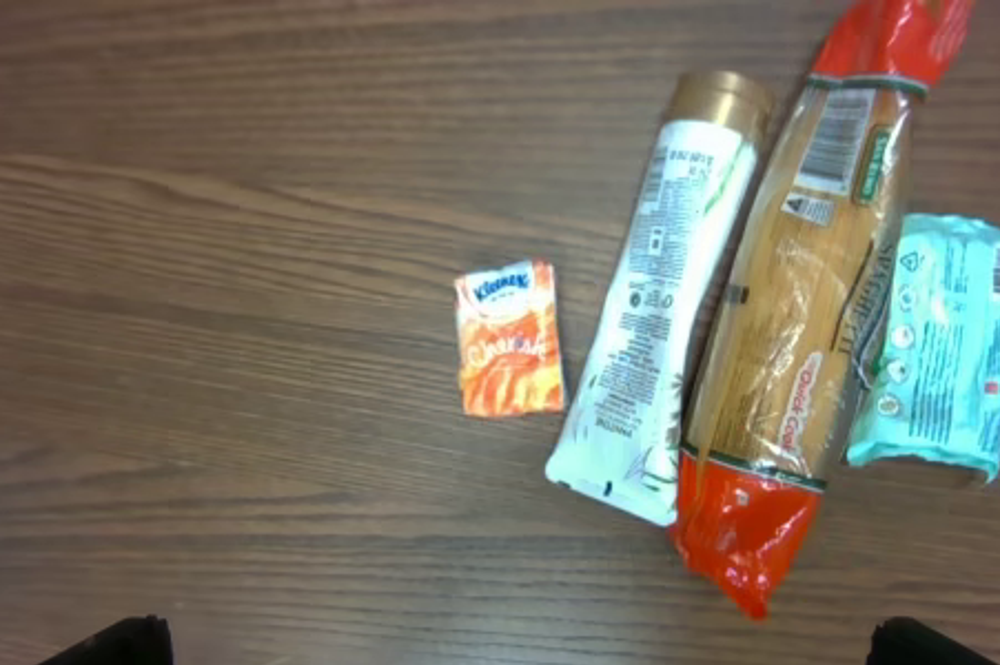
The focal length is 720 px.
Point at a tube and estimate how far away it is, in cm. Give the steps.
Location: (615, 462)
Endpoints: (608, 501), (709, 74)
Span in the image = √((709 - 608)² + (501 - 74)²) = 439 px
Actual span ≈ 20.7 cm
Depth = focal length · actual span / span in the image = 720 · 20.7 / 439 = 33.9 cm
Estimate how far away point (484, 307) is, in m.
0.363
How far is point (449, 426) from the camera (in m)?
0.394
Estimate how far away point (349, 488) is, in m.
0.402
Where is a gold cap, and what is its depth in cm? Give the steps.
Location: (717, 98)
Endpoints: (678, 91), (768, 113)
Span in the image = √((768 - 678)² + (113 - 91)²) = 93 px
Actual span ≈ 4.3 cm
Depth = focal length · actual span / span in the image = 720 · 4.3 / 93 = 33.3 cm
